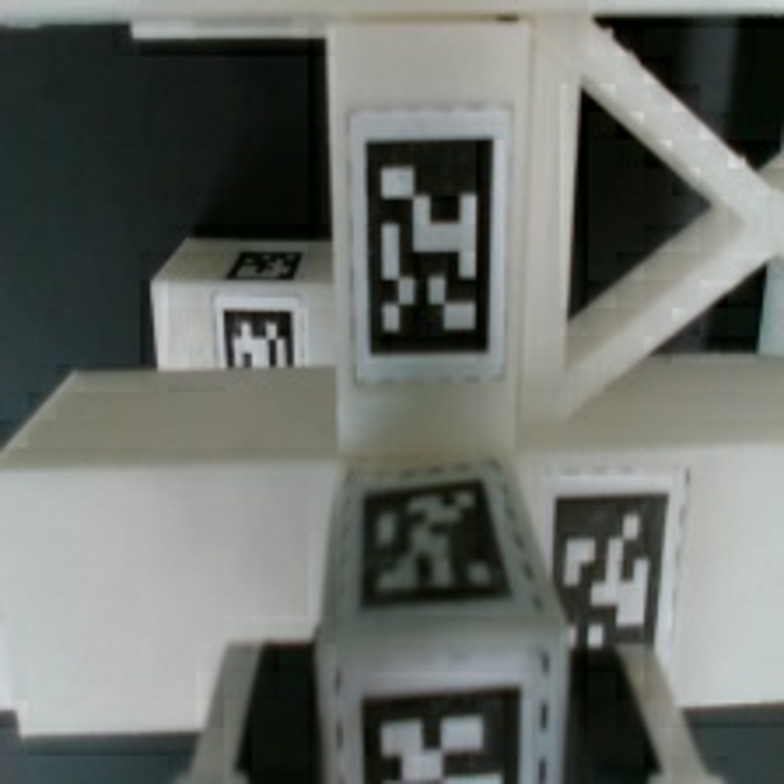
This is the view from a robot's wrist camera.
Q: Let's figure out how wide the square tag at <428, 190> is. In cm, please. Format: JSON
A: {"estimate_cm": 2.3}
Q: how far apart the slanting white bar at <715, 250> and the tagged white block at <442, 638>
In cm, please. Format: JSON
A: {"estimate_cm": 6.8}
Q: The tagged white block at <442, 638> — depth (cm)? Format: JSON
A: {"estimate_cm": 6.2}
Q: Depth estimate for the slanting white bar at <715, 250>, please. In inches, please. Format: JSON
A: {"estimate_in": 3.8}
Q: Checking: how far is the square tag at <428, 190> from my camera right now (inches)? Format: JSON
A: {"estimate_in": 3.4}
